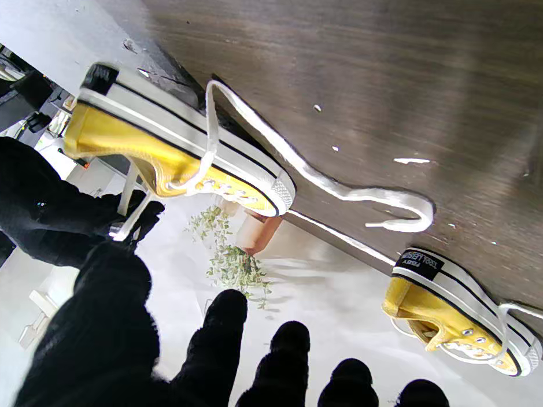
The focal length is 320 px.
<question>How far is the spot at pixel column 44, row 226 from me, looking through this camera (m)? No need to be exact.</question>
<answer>0.25 meters</answer>
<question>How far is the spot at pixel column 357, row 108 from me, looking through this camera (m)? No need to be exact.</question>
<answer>0.15 meters</answer>
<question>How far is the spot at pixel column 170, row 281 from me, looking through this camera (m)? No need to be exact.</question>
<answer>0.72 meters</answer>
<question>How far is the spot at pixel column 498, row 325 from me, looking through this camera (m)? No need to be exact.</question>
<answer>0.26 meters</answer>
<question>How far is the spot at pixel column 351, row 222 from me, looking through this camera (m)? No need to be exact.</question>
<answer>0.34 meters</answer>
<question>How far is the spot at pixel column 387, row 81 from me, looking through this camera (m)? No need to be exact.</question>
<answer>0.12 meters</answer>
